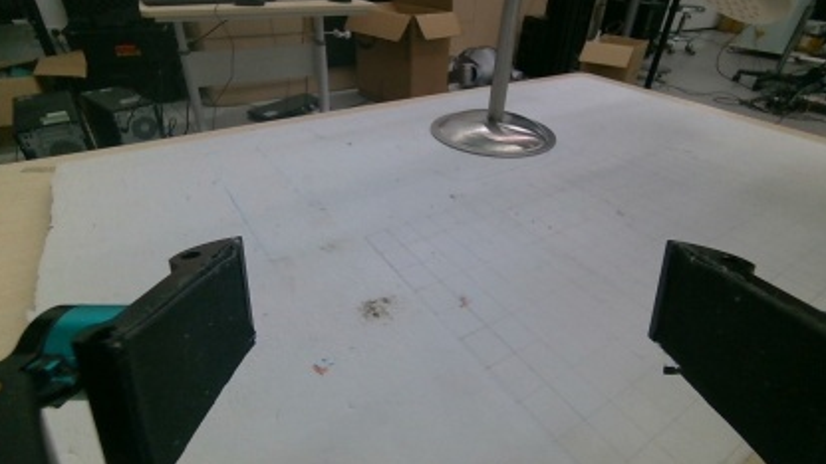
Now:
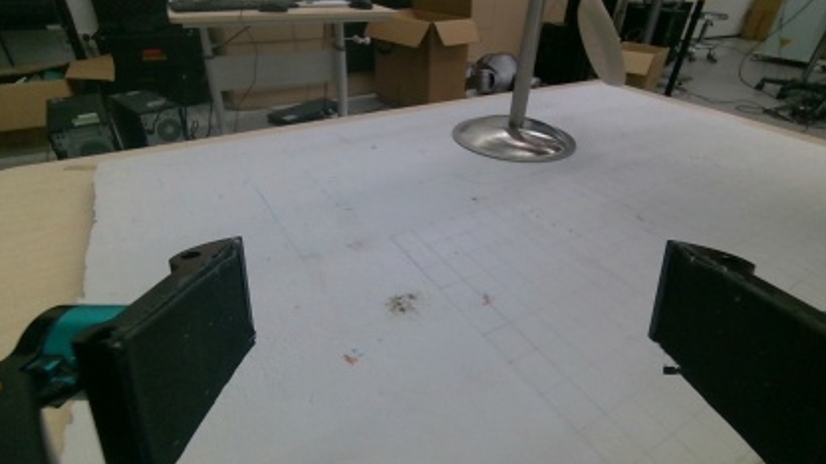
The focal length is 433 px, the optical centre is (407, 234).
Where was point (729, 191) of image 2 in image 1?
[708, 184]
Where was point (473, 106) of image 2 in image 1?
[453, 100]
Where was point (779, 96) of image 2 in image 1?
[755, 87]
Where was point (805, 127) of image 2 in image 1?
[779, 118]
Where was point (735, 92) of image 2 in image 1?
[713, 84]
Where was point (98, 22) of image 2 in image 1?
[67, 17]
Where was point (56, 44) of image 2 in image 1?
[23, 39]
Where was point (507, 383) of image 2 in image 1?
[484, 390]
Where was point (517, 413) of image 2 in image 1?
[494, 422]
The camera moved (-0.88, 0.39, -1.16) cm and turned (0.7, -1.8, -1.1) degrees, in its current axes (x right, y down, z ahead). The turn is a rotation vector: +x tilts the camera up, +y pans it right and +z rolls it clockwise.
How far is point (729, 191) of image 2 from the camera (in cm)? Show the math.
Same point in image 1: (708, 184)
Lens distortion: small
Without the rotation = (708, 184) rotated by (-0.7, 1.8, 1.1) degrees = (729, 194)
Shift in y = 194 - 191 = 3 px, too small to triangulate
Estimated depth ≈ 43.6 cm
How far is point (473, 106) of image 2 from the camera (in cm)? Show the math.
Same point in image 1: (453, 100)
Lens distortion: small
Without the rotation = (453, 100) rotated by (-0.7, 1.8, 1.1) degrees = (469, 106)
Shift in x = 469 - 473 = -4 px, too small to triangulate
Estimated depth ≈ 64.8 cm
